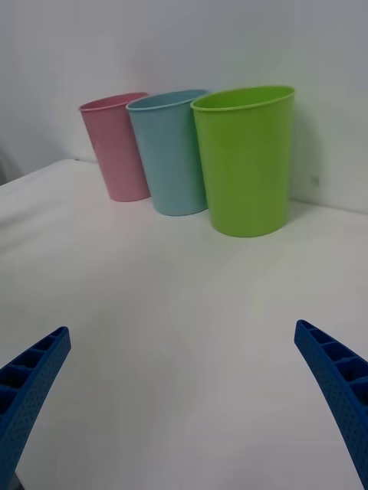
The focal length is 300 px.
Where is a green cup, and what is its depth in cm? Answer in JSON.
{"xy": [244, 148], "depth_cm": 44.7}
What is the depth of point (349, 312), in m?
0.371
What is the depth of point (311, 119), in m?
0.517
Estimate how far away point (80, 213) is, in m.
0.733
